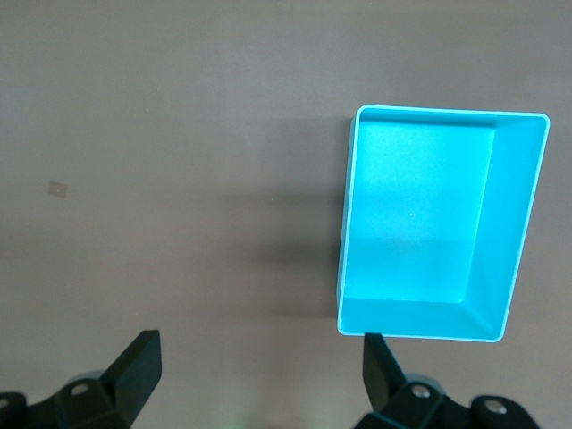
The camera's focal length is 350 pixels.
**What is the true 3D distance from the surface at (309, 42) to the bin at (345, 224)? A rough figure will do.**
271 millimetres.

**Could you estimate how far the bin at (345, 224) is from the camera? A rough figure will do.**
487 millimetres.

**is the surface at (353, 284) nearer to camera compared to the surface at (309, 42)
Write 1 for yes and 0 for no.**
0

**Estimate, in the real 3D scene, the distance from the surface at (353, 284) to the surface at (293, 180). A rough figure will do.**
204 millimetres.

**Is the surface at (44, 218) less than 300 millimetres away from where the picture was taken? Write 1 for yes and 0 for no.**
0

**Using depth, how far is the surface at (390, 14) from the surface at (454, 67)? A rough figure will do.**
122 millimetres.

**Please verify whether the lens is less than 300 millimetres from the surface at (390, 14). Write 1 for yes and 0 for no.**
0

